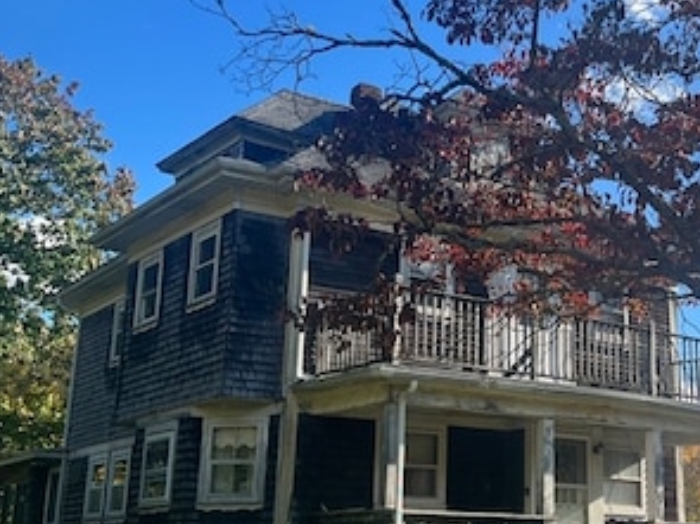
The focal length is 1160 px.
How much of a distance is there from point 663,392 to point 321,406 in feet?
19.6

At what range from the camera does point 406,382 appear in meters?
15.8

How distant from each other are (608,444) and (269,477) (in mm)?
5814

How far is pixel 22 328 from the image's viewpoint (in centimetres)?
3249

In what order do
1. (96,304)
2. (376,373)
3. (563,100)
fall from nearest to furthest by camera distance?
(563,100)
(376,373)
(96,304)

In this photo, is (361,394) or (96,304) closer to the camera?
(361,394)

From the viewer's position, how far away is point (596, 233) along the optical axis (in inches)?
276

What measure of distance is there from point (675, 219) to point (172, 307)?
49.3 ft

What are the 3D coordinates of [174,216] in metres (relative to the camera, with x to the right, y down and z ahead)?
(-2.99, -0.78, 20.63)

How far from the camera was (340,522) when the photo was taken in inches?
648

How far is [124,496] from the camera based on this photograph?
877 inches

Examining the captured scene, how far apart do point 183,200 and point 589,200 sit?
13.2 metres

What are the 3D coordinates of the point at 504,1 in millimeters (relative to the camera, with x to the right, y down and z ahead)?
(982, -1667, 7313)

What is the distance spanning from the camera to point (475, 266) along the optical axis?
26.1 ft

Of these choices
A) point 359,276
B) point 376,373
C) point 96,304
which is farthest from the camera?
point 96,304

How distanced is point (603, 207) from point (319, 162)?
11752 millimetres

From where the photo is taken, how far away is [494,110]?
23.2 feet

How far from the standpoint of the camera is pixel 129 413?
2170 centimetres

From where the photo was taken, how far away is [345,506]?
1783cm

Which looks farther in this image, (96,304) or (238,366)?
(96,304)

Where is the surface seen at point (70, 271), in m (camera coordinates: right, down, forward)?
(-7.34, 0.25, 32.06)

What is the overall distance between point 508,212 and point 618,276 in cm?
96

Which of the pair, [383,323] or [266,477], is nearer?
[383,323]
